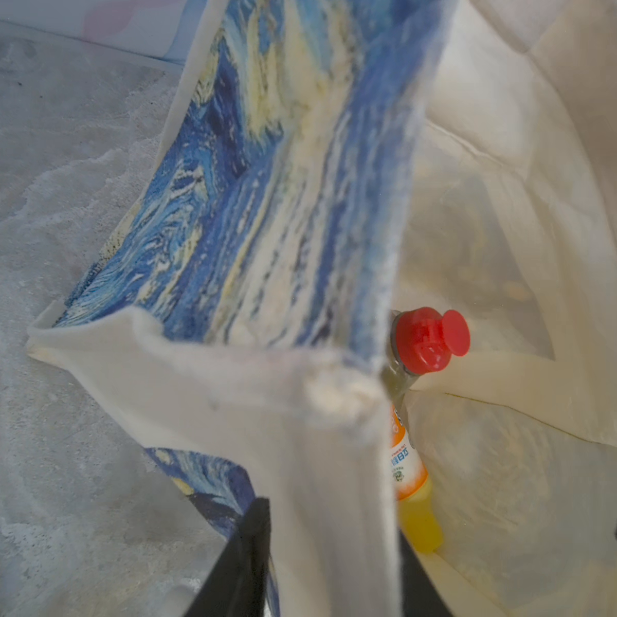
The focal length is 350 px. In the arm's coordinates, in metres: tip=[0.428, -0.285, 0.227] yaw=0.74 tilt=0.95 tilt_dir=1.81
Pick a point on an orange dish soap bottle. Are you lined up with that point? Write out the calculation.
Orange dish soap bottle: at (430, 337)
Where the gripper would land if lowered straight down: (166, 465)
Offset right in the image ≈ 0.066 m
Offset up in the image ≈ 0.058 m
Image right, in the arm's axes = (cos(yaw), sin(yaw)) = (cos(0.74), sin(0.74)) = (0.738, 0.674)
Image up, in the arm's axes = (-sin(yaw), cos(yaw)) = (-0.674, 0.738)
Move = offset right × image right + offset up × image up = 0.066 × (0.738, 0.674) + 0.058 × (-0.674, 0.738) = (0.010, 0.087) m
New position = tip + move = (0.428, -0.285) + (0.010, 0.087) = (0.438, -0.198) m
Distance to move = √(0.010² + 0.087²) = 0.088 m
Lined up (within 0.02 m)? 0.088 ≥ 0.02, so no
